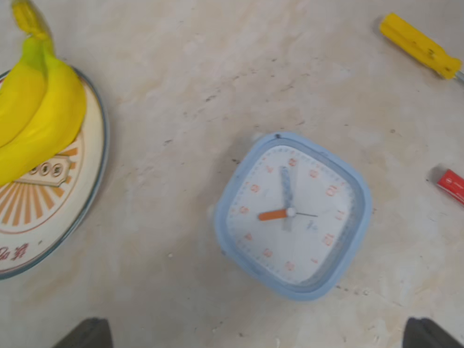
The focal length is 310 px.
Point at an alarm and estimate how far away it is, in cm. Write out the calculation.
Position in the image: (293, 217)
Opposite edges: (254, 277), (332, 154)
Span in the image = sqrt((332 - 254)^2 + (277 - 154)^2) = 146 px
Physical span ≈ 9.2 cm
Depth = focal length * physical span / span in the image = 310 * 9.2 / 146 = 19.5 cm
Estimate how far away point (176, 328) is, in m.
0.230
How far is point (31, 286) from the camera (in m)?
0.265
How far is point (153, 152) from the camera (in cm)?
27.7
